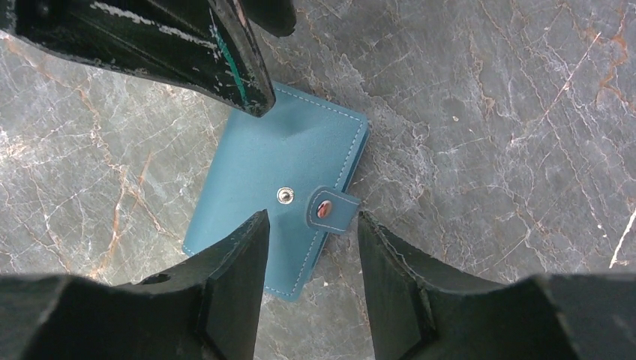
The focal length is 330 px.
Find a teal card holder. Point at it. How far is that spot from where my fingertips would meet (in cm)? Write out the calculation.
Where the fingertips would meet: pixel (312, 217), depth ~ 15.0 cm
Teal card holder: pixel (288, 154), depth ~ 16.9 cm
Ahead = object depth - fingertip depth = 16.9 - 15.0 = 1.9 cm
Right of the fingertips ~ -1.3 cm
Down from the fingertips ~ -3.1 cm
Distance = sqrt(ahead**2 + right**2 + down**2) = sqrt(1.9**2 + (-1.3)**2 + (-3.1)**2) = 3.9 cm
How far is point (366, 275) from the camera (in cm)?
12.6
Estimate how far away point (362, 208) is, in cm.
19.9
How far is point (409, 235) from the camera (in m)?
0.201
